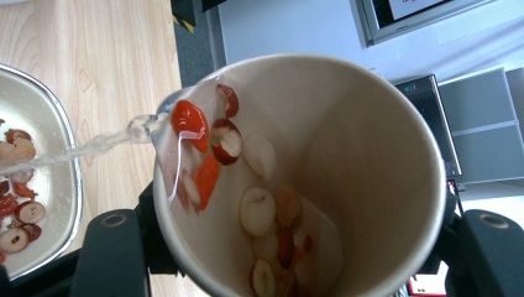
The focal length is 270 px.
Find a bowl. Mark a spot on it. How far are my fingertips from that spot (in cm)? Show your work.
Where the fingertips would meet: at (282, 164), depth ≈ 11.2 cm
Bowl: at (328, 108), depth ≈ 10.5 cm
Forward = object depth - fingertip depth = 10.5 - 11.2 = -0.7 cm
Right of the fingertips ≈ 1.7 cm
Down from the fingertips ≈ -2.2 cm
Straight-line distance = sqrt(forward^2 + right^2 + down^2) = sqrt((-0.7)^2 + 1.7^2 + (-2.2)^2) = 2.9 cm
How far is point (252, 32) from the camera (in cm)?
162.8
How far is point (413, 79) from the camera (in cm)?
158.5
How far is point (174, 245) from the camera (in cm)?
6.2
